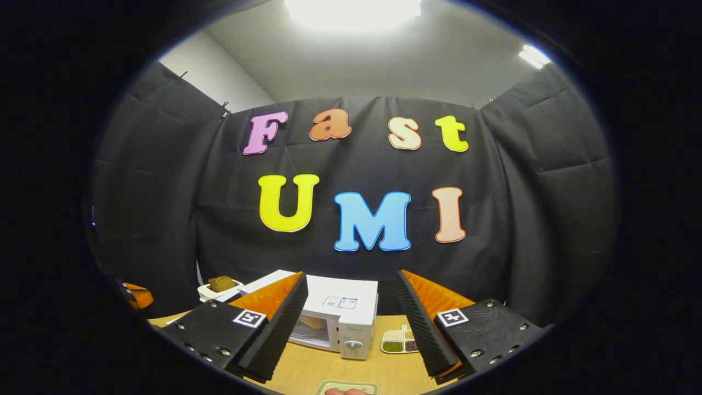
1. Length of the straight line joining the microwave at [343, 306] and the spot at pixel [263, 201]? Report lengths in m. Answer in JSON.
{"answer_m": 0.663}
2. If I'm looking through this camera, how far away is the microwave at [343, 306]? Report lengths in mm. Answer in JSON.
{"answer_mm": 362}
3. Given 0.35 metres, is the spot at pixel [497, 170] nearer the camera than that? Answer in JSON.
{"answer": false}
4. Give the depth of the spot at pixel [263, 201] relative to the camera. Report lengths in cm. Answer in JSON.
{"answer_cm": 78.5}
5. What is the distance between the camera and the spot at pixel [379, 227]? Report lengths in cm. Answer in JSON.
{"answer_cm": 73.0}
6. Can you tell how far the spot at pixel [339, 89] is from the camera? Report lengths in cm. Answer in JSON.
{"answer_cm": 188.5}
